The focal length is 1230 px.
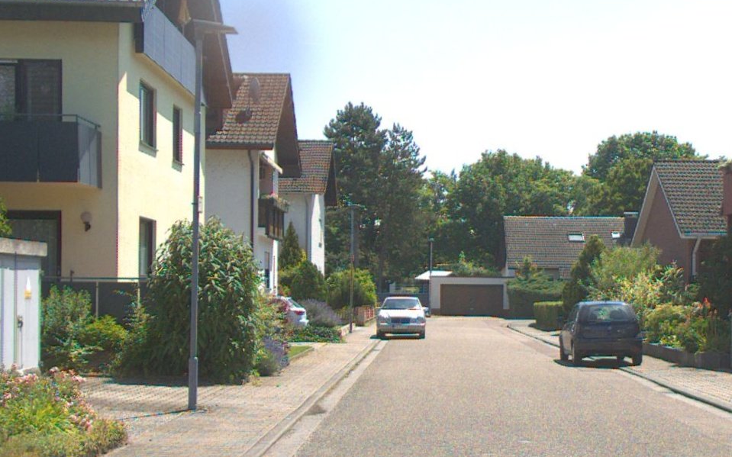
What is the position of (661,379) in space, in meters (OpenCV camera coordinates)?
(5.53, 2.69, 22.63)

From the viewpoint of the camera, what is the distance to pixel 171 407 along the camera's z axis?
16.3 metres

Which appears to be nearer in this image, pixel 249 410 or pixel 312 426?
pixel 312 426

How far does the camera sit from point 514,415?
606 inches

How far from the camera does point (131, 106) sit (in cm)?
2549

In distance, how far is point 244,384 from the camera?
65.8 feet

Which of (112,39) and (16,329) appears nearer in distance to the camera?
(16,329)

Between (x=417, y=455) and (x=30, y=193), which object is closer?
(x=417, y=455)

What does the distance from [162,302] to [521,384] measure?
20.1ft

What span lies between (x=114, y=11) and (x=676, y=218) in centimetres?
2441

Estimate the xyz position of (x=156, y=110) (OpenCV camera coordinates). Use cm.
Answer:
(-463, -250, 2818)

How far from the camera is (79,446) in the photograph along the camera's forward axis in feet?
35.8

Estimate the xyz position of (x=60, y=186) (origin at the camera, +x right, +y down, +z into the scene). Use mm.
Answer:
(-5814, -753, 24267)

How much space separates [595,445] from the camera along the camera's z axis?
1235cm

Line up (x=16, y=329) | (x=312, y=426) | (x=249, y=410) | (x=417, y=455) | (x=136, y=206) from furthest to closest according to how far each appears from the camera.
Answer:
(x=136, y=206) > (x=16, y=329) > (x=249, y=410) > (x=312, y=426) > (x=417, y=455)

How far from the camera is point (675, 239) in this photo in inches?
1753

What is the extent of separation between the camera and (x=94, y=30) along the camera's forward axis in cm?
2471

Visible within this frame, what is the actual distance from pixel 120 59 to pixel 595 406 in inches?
488

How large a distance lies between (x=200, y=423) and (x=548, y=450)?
4.56 metres

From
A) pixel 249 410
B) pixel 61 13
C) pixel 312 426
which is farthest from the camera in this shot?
pixel 61 13

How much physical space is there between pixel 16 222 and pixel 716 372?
533 inches

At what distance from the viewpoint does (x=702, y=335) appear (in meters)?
26.5

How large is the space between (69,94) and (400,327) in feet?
69.8
